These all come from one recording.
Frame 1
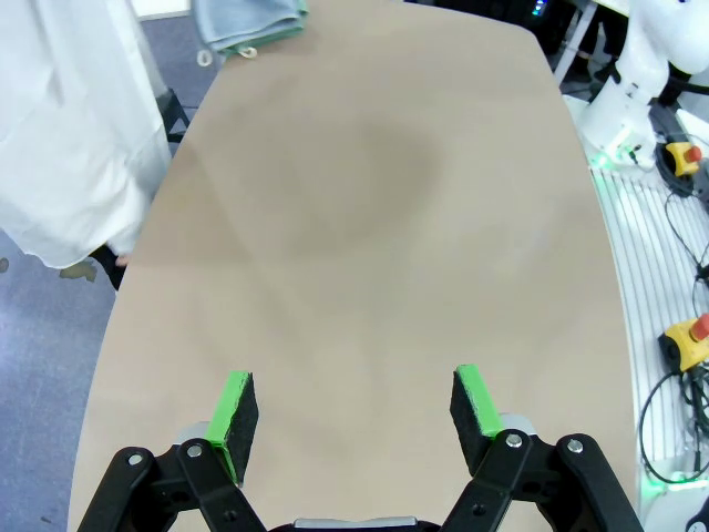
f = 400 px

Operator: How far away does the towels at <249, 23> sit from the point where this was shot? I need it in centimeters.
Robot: The camera is 57.0 cm from the towels at <249, 23>.
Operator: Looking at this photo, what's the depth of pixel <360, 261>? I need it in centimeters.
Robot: Looks like 43.2 cm.
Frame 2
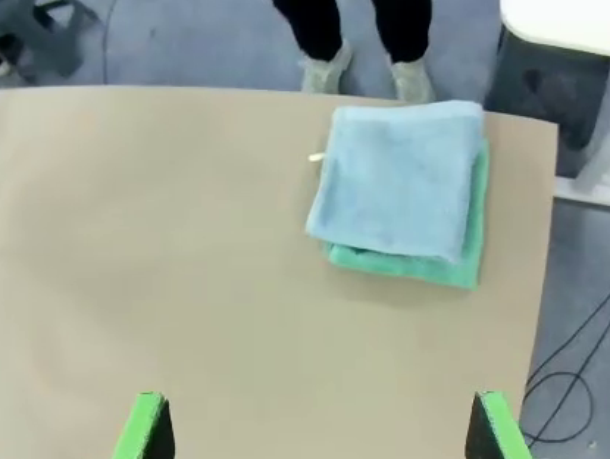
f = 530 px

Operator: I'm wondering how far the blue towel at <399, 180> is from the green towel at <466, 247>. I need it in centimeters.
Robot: 10.6 cm or so.
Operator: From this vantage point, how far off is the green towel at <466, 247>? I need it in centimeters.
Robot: Approximately 55.9 cm.
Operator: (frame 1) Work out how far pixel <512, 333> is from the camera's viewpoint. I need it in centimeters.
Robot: Depth: 40.4 cm.
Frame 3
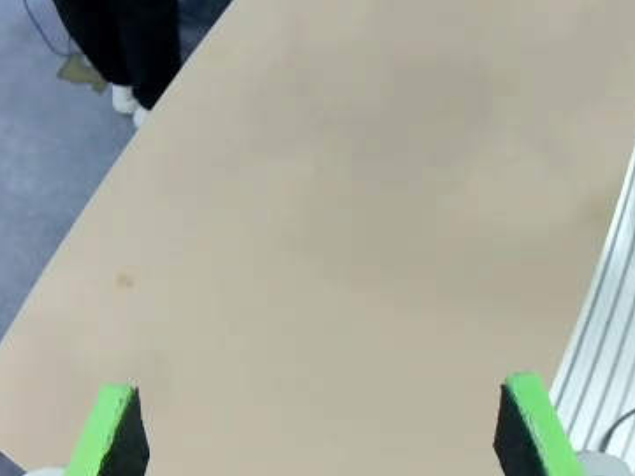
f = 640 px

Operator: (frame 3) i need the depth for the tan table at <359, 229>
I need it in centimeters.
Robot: About 74.9 cm.
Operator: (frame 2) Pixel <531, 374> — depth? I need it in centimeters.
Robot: Approximately 132.0 cm.
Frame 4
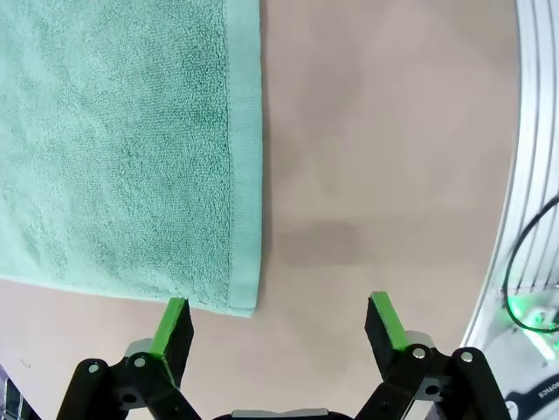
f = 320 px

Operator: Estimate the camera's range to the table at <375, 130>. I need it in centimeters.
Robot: I'd say 15.7 cm.
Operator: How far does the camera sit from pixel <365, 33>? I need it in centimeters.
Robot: Somewhere near 13.8 cm.
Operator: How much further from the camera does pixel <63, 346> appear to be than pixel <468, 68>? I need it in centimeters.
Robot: 11.7 cm.
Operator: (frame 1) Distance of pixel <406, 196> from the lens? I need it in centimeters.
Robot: It's 47.6 cm away.
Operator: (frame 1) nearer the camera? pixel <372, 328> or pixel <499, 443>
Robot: The nearer one is pixel <499, 443>.
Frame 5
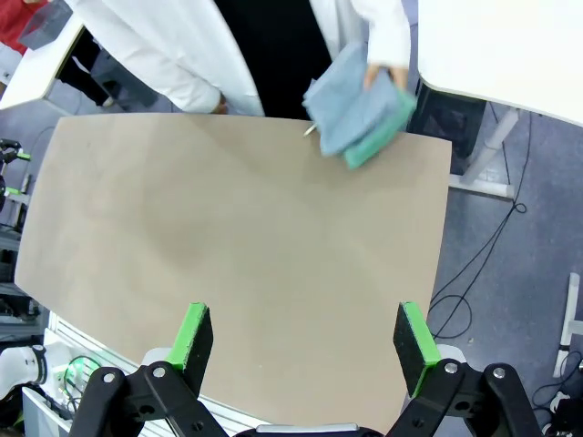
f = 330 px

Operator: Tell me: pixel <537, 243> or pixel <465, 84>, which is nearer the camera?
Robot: Pixel <465, 84> is closer to the camera.
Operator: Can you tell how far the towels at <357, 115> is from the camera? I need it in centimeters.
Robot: 54.1 cm from the camera.
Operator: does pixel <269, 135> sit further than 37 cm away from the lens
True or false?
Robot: true
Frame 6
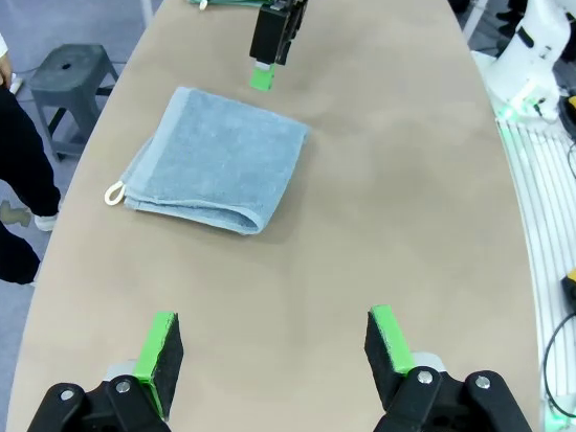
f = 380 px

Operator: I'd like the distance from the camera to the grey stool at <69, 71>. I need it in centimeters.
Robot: Approximately 115.5 cm.
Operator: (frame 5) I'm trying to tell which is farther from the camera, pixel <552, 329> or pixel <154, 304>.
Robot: Pixel <552, 329>, it's more distant.
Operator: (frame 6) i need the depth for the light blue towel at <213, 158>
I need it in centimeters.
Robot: About 45.3 cm.
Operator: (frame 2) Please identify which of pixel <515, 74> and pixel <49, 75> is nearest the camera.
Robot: Pixel <515, 74> sits closer.
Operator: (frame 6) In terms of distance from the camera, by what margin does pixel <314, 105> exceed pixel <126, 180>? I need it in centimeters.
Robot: 8.3 cm farther.
